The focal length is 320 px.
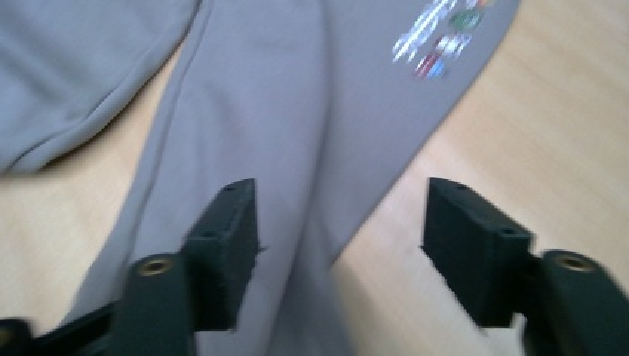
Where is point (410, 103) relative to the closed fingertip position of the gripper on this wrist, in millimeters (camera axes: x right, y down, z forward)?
(58, -58, 111)

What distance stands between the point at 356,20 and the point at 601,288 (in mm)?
238

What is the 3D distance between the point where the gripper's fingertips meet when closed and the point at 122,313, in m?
0.07

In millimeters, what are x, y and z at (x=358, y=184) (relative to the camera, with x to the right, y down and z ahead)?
(29, 5, 213)

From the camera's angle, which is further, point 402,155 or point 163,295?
point 402,155

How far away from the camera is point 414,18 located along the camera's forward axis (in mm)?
244

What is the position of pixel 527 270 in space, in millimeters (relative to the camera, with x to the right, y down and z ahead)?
(48, 21, 72)

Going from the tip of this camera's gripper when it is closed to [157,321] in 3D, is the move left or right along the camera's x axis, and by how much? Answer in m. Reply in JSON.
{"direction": "left", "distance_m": 0.035}

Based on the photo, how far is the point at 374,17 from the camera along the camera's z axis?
0.25m

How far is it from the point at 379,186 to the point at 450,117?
0.07 meters

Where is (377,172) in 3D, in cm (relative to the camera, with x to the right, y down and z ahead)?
(4.2, -0.3, 21.2)

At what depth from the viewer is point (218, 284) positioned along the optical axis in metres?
0.07

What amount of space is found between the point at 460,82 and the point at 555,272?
0.616ft

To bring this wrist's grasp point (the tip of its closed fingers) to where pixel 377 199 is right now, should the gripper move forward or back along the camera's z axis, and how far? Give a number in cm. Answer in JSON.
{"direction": "forward", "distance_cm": 9.5}

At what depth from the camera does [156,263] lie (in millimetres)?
69

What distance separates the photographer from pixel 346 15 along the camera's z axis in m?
0.25

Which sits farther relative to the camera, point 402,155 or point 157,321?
point 402,155

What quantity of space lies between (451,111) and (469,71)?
0.111ft

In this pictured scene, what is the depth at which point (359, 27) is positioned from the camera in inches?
9.74

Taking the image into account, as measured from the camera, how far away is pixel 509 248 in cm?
7.0

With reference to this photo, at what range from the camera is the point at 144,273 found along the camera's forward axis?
0.216 feet

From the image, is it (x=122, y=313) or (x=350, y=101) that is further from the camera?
(x=350, y=101)

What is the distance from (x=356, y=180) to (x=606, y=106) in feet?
0.55

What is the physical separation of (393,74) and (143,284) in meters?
0.21

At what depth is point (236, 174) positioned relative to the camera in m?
0.21
